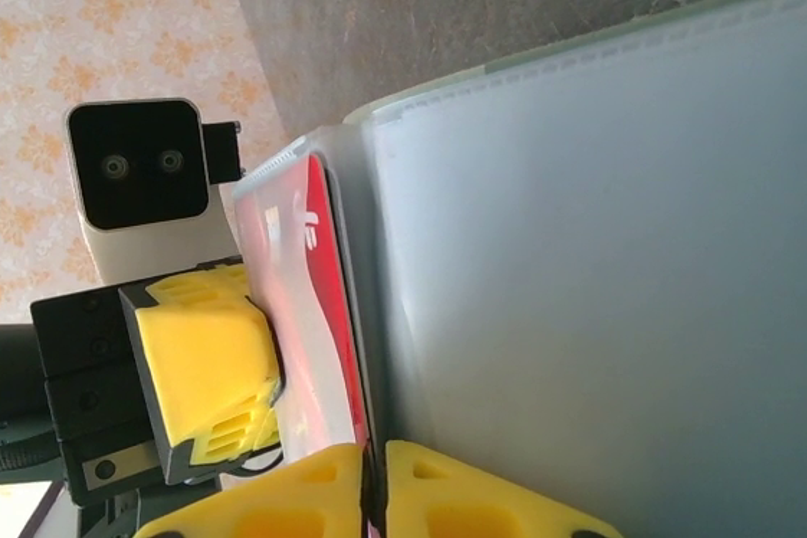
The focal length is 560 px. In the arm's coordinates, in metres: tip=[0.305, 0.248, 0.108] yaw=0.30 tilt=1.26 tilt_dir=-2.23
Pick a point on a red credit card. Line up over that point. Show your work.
Red credit card: at (325, 259)
Going straight down, the gripper lands at: (804, 291)
Offset right in the image ≈ -0.030 m
Offset up in the image ≈ 0.020 m
Image right, in the arm's axes = (cos(yaw), sin(yaw)) = (cos(0.30), sin(0.30)) = (0.955, 0.296)
Image up, in the arm's axes = (-sin(yaw), cos(yaw)) = (-0.296, 0.955)
Move = offset right × image right + offset up × image up = -0.030 × (0.955, 0.296) + 0.020 × (-0.296, 0.955) = (-0.035, 0.010) m
New position = tip + move = (0.305, 0.248) + (-0.035, 0.010) = (0.270, 0.258) m
Distance to move = √((-0.035)² + 0.010²) = 0.036 m
Lined up already (within 0.02 m)? 0.036 ≥ 0.02, so no
